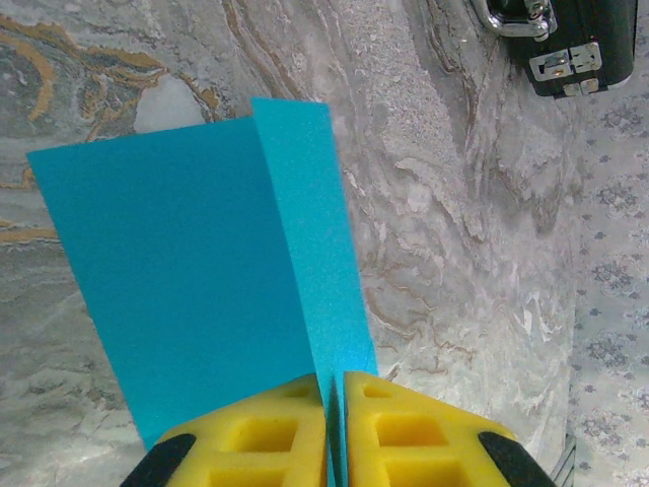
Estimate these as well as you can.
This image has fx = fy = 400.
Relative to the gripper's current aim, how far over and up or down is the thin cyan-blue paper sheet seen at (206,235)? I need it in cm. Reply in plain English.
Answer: Adjust 3.2 cm left and 3.1 cm up.
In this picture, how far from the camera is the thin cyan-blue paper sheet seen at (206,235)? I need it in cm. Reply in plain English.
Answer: Around 9.9 cm.
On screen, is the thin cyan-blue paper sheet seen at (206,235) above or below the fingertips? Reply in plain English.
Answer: In the picture, the thin cyan-blue paper sheet seen at (206,235) is above the fingertips.
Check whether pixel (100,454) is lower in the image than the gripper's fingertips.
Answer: Yes.
